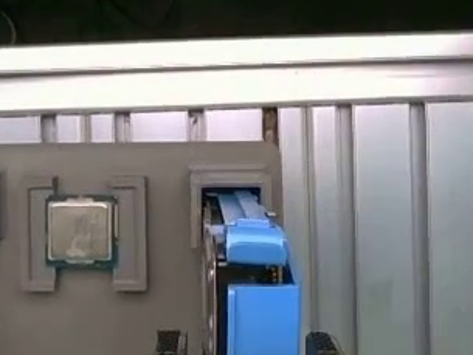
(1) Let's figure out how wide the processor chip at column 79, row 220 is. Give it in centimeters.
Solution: 3.4 centimeters
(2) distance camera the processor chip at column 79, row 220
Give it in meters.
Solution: 0.311 meters
